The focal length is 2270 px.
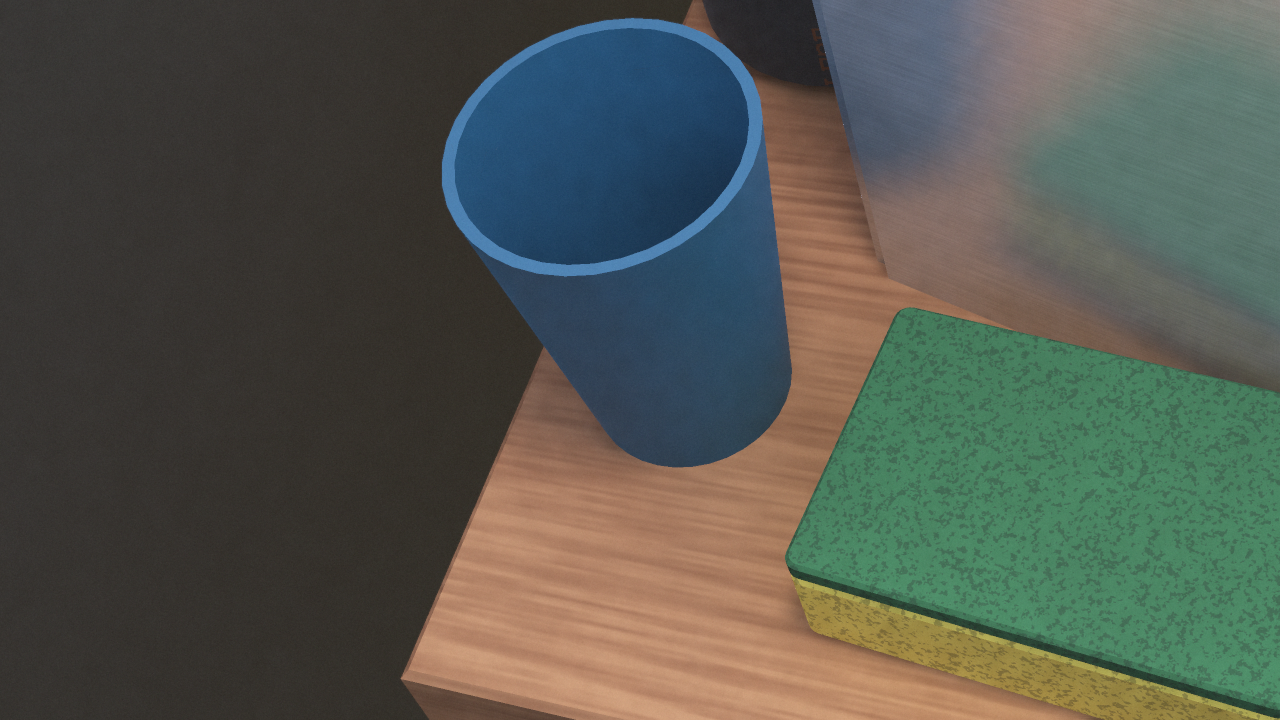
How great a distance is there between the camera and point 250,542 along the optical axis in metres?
0.900

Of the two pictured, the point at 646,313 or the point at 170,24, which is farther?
the point at 170,24

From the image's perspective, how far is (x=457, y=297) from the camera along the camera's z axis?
103.3cm

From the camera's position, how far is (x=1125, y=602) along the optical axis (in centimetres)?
47.7

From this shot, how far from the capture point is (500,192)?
1.733 ft

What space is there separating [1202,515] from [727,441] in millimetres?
122

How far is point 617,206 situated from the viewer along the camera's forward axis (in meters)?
0.559

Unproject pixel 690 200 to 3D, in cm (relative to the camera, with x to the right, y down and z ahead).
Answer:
(1.2, -3.9, 55.7)

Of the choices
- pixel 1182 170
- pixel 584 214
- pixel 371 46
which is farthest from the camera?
pixel 371 46

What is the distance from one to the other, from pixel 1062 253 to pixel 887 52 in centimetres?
6.5

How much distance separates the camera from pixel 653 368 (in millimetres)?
517

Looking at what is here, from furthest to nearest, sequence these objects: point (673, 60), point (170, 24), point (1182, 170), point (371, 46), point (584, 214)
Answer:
point (371, 46)
point (170, 24)
point (584, 214)
point (673, 60)
point (1182, 170)

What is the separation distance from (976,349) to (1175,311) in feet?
0.149

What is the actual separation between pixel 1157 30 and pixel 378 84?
21.47 inches

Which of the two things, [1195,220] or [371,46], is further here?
[371,46]

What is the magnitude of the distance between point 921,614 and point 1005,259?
0.095m

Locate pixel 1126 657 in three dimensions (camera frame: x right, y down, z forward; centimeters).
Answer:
(10.1, 6.2, 47.0)

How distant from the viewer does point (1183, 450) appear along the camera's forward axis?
19.45 inches

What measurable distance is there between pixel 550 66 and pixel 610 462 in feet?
0.341

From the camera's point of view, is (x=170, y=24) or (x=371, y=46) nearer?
(x=170, y=24)

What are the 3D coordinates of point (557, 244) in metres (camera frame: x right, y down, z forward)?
(-0.020, -0.028, 0.553)

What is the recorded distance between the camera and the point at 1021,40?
46.5 cm

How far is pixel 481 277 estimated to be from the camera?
1053mm
